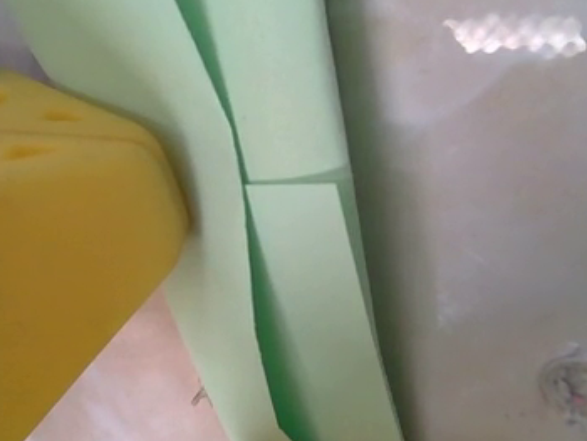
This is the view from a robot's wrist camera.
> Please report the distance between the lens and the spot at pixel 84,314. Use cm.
6.7
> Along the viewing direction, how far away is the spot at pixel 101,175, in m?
0.069
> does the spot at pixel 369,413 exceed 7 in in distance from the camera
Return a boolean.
false
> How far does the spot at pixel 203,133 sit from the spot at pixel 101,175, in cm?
1.3
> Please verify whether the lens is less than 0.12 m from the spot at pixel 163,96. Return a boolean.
true
